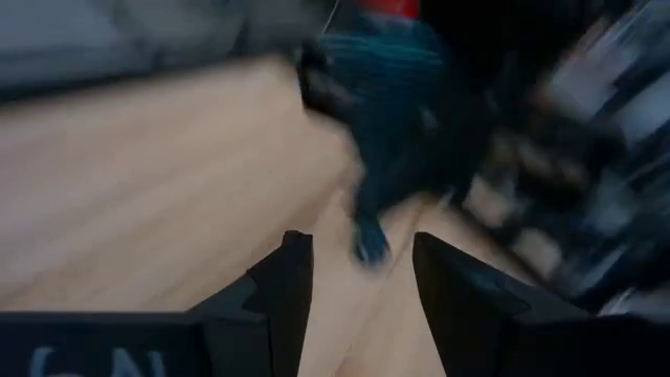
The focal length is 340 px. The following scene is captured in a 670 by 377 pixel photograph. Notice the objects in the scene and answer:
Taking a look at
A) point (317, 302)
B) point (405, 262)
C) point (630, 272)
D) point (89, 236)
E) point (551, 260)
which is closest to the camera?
point (89, 236)

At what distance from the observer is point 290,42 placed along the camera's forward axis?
2.212 ft

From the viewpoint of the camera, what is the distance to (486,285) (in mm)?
71

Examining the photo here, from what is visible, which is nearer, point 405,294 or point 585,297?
point 405,294

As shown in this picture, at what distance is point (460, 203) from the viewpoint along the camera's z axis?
65.0cm

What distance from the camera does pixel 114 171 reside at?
0.324 m

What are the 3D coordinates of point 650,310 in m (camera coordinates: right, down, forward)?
(0.505, 0.191, 0.541)

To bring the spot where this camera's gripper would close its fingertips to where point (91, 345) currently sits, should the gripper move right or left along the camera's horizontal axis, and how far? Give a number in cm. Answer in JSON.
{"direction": "left", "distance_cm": 3.5}

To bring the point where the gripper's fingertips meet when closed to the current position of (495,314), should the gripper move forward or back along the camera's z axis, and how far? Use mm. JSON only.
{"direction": "back", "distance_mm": 47}

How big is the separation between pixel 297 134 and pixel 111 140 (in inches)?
9.74

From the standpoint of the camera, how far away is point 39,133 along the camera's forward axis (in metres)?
0.307

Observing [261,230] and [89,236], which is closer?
[89,236]

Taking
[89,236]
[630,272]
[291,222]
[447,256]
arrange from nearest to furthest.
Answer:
[447,256] → [89,236] → [291,222] → [630,272]

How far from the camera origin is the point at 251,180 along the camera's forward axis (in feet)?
1.349

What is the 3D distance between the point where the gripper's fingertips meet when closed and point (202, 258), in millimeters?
252

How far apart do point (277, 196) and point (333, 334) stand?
0.566 feet

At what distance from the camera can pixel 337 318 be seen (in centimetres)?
35.3

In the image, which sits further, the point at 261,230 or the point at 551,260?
the point at 551,260

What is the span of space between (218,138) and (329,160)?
0.168 metres

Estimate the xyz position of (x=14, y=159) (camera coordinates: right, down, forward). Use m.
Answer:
(-0.273, -0.027, 0.282)

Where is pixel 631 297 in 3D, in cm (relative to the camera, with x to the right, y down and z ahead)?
(49.1, 17.7, 55.9)

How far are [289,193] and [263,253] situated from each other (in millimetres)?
101

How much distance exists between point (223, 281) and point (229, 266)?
1.7cm

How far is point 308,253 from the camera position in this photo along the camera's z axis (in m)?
0.091

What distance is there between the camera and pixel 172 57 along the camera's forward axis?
45.9 centimetres

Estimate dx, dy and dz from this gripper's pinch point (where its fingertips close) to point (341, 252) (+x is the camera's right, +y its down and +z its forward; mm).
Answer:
(-5, 55, 305)

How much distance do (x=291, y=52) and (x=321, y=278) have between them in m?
0.467
